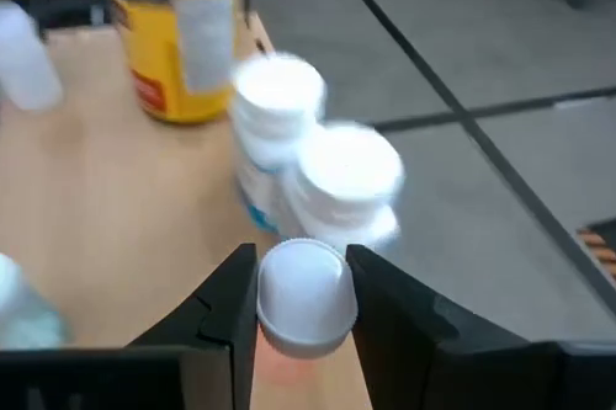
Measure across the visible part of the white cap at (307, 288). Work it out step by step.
True size ≈ 2.9 cm
Opposite edges: (307, 239), (307, 358)
Apparent size = 358 − 239 = 119 px
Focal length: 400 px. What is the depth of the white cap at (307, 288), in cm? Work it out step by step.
Distance = focal length × true size ÷ apparent size = 400 × 2.9 ÷ 119 = 9.7 cm
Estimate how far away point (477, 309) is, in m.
1.185
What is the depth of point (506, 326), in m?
1.157
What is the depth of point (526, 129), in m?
1.687
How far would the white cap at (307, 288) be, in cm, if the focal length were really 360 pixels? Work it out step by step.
Distance = focal length × true size ÷ apparent size = 360 × 2.9 ÷ 119 = 8.8 cm
